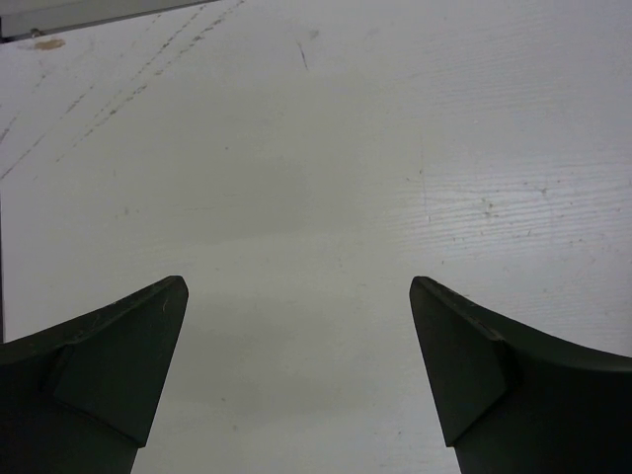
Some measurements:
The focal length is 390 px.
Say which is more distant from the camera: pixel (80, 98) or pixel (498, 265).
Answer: pixel (80, 98)
